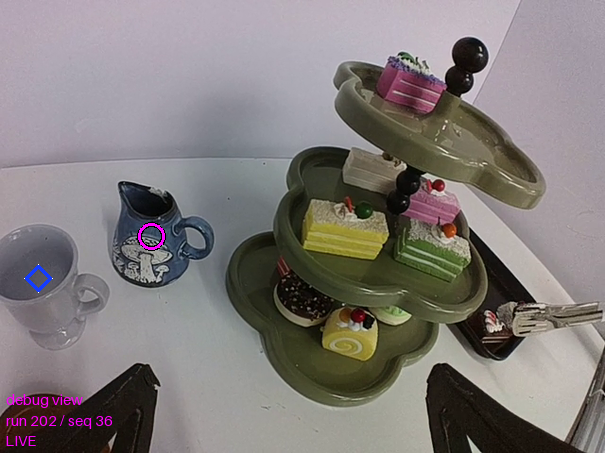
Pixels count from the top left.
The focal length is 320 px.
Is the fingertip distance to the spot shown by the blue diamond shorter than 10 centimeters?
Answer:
Nope
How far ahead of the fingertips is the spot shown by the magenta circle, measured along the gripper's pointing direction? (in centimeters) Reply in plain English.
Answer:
Looks like 20.4 centimeters.
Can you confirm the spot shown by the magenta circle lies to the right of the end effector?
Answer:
Nope
